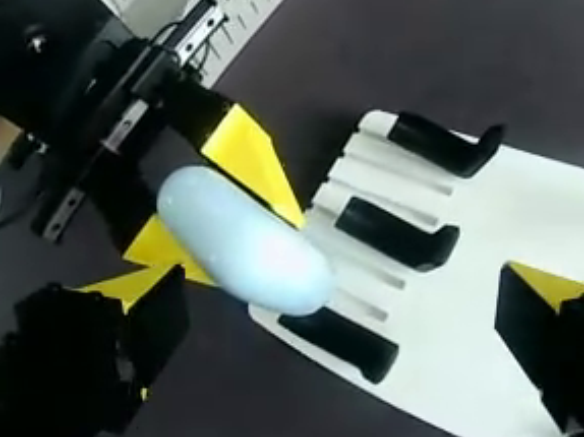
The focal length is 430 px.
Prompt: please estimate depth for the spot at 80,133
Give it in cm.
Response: 17.3 cm

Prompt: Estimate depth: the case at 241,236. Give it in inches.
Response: 4.3 in

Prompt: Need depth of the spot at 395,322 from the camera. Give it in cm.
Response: 22.0 cm

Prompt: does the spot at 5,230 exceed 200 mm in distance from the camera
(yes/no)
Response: yes

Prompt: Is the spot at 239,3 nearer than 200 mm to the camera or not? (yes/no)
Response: no

